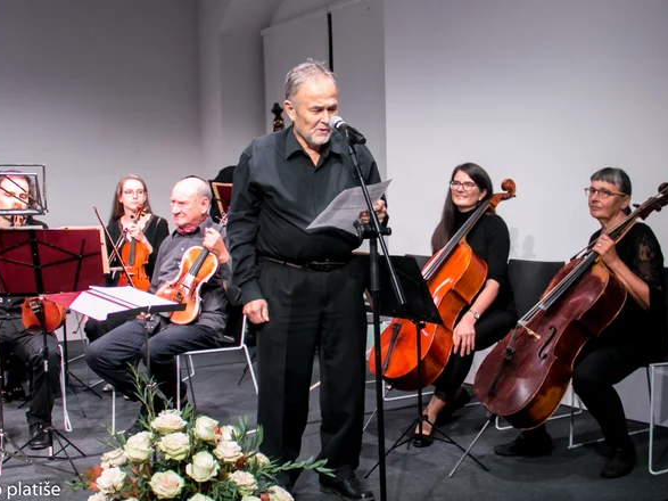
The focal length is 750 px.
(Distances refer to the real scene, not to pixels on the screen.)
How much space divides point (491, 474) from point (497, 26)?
2.75 m

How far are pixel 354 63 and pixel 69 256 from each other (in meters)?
3.59

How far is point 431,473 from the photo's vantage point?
324 centimetres

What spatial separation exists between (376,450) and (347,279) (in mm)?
1163

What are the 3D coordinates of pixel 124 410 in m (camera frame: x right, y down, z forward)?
(-1.24, 0.95, 4.43)

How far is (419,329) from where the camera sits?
3043mm

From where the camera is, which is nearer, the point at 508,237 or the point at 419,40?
the point at 508,237

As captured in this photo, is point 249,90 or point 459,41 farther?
point 249,90

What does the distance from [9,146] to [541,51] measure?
4750 millimetres

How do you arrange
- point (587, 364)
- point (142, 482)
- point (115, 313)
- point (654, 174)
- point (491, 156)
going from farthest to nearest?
point (491, 156) > point (654, 174) > point (587, 364) > point (115, 313) > point (142, 482)

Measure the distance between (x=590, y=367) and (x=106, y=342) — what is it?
2255 millimetres

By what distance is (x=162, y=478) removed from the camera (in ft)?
4.53

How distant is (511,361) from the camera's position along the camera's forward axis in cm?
316

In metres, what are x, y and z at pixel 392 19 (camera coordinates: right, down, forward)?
(0.41, -1.64, 5.32)

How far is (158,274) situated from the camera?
3.99 meters

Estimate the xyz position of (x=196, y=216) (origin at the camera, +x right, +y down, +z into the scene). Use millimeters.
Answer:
(-737, -180, 3997)

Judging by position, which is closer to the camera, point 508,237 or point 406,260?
point 406,260

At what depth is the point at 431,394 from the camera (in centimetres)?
456

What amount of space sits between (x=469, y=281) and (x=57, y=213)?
469cm

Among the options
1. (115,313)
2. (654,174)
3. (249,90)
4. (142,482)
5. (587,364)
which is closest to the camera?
(142,482)

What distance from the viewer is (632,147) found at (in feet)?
12.9

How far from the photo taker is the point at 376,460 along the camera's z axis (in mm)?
3401

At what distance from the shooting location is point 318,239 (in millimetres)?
2625
